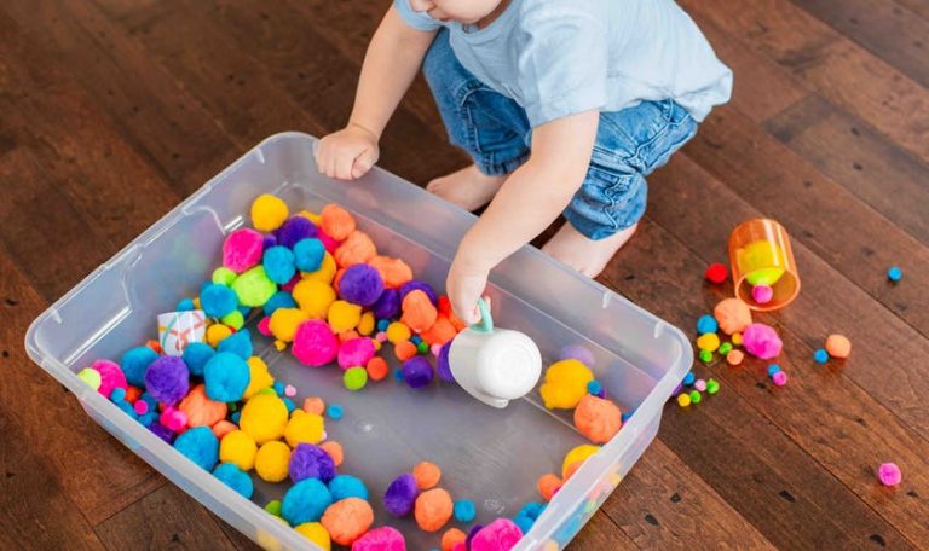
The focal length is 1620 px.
How long do you think the orange plastic cup at column 763, row 262 is? Round it. Spell it out.

eight centimetres

Judging by the image, how wide do you think the yellow pom pom at column 565, row 384 is? Round it. Spell it out.

five centimetres

open gripper how much for the orange plastic cup at column 763, row 262? Round it. Spell it out.

six centimetres

